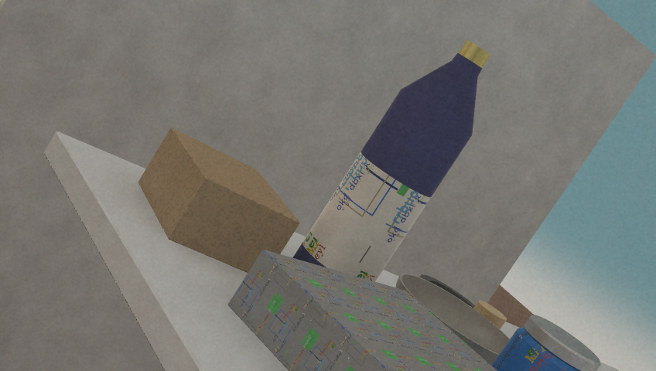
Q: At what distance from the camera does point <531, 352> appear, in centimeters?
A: 93.7 centimetres.
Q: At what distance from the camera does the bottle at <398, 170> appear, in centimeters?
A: 98.4 centimetres.
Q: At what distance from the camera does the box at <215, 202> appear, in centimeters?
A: 93.0 centimetres.
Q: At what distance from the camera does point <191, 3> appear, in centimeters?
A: 141.0 centimetres.
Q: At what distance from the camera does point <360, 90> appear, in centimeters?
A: 161.5 centimetres.
